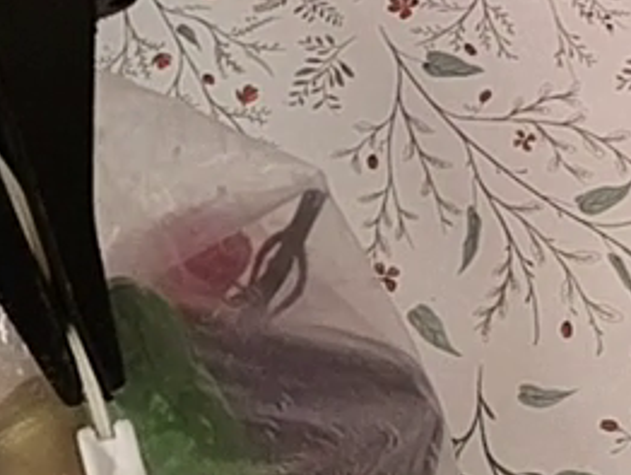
### If I'm looking through this camera, how far away is the point at x=451, y=3, in millimeters? Roughly is fine. Number only.
453

### Between the point at x=531, y=143 and the point at x=78, y=145, which is at greater depth?
point at x=531, y=143

### Tell me if the point at x=275, y=30 is nearer to the camera than 320 millimetres.
no

### How much distance separates the camera from the point at x=8, y=427, in millimeters? Roughly is fine. Number only.
171

